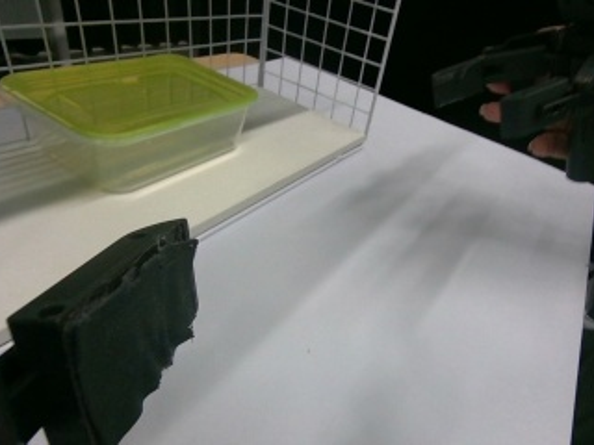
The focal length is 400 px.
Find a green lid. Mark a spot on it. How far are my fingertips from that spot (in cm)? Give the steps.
Where the fingertips would meet: at (388, 249), depth ≈ 11.4 cm
Green lid: at (123, 115), depth ≈ 33.9 cm
Ahead = object depth − fingertip depth = 33.9 − 11.4 = 22.5 cm
Right of the fingertips ≈ -20.5 cm
Down from the fingertips ≈ -9.8 cm
Distance = √(ahead² + right² + down²) = √(22.5² + (-20.5)² + (-9.8)²) = 32.0 cm
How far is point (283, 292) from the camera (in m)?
0.258
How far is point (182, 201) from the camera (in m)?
0.285
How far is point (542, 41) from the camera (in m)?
0.290
